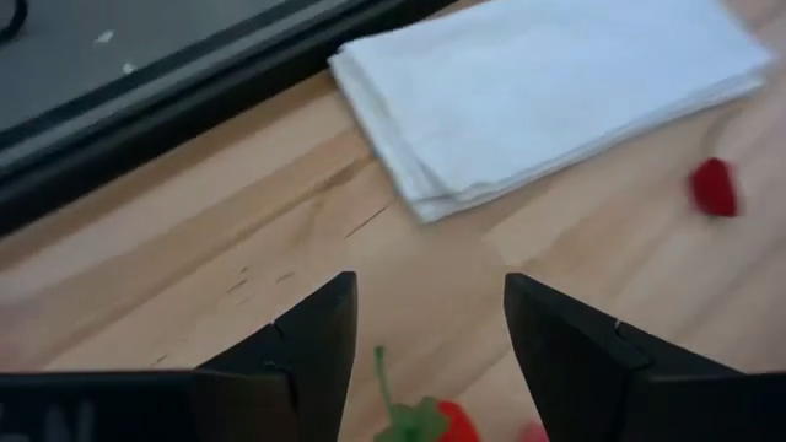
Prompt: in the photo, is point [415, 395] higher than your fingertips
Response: no

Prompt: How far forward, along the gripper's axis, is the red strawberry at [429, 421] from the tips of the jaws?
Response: 25 millimetres

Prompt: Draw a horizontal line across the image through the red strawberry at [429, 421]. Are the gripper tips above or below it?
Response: above

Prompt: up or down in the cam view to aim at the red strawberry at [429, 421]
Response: down

